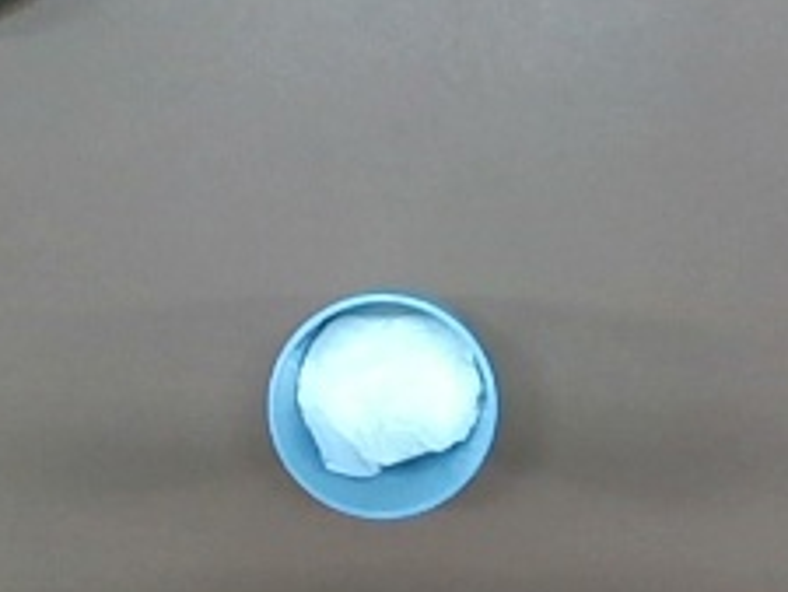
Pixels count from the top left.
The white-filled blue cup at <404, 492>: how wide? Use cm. 8.8 cm
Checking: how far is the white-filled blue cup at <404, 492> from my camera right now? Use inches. 20.4 in
